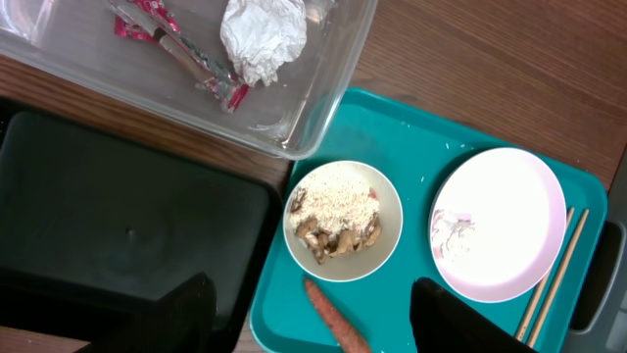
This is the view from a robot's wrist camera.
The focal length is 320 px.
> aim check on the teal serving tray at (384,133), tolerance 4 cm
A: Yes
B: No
B
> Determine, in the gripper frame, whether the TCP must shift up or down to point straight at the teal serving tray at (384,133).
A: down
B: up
A
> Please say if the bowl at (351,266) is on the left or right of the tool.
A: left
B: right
B
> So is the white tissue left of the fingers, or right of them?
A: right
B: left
B
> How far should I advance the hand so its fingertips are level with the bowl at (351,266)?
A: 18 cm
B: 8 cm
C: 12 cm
A
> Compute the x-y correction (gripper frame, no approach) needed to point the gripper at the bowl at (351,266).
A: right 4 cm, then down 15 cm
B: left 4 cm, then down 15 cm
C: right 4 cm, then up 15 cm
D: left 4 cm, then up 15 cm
A
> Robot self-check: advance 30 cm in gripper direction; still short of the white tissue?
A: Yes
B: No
B
